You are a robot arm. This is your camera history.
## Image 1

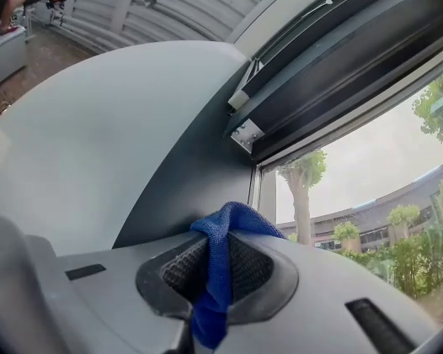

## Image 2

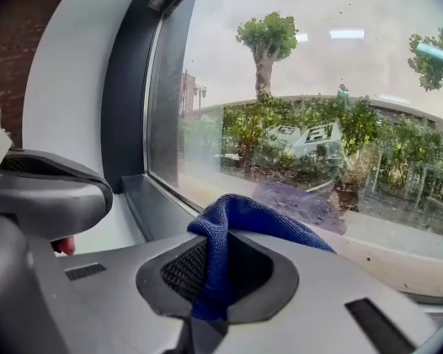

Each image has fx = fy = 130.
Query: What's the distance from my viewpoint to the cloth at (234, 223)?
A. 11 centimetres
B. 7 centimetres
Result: A
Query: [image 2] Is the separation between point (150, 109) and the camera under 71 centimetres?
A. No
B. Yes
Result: B
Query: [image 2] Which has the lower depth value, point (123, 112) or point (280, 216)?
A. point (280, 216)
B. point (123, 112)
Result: A
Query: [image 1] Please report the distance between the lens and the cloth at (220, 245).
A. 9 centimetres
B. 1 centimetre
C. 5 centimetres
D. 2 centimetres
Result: A
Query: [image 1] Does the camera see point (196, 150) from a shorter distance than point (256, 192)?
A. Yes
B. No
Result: A
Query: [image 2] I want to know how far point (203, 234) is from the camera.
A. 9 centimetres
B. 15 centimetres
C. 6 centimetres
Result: A
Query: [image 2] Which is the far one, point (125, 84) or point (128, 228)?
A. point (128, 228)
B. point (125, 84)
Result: B
